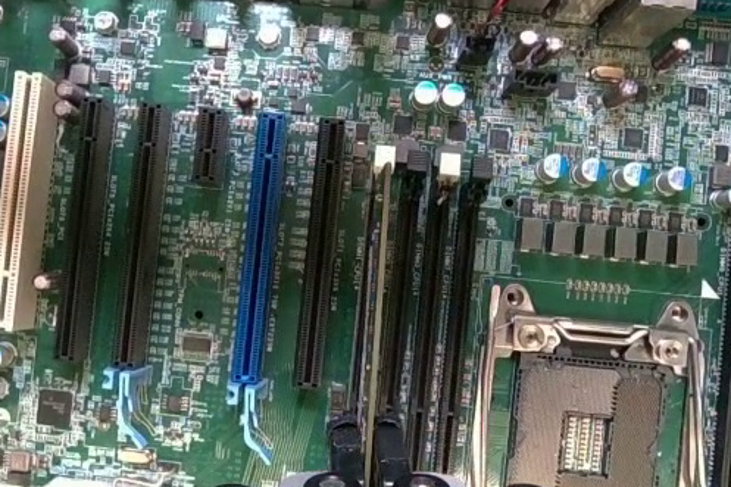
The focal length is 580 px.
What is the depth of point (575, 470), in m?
0.195
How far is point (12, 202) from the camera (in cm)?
18.8
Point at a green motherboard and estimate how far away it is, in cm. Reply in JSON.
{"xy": [186, 315], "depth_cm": 20.1}
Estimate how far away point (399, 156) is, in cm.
19.1
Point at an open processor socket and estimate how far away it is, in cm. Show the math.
Position in the image: (590, 417)
Endpoints: (477, 403), (702, 426)
Size in the image = √((702 − 477)² + (426 − 403)²) = 226 px
True size ≈ 7.5 cm
Distance from the camera = focal length × true size ÷ size in the image = 580 × 7.5 ÷ 226 = 19.2 cm
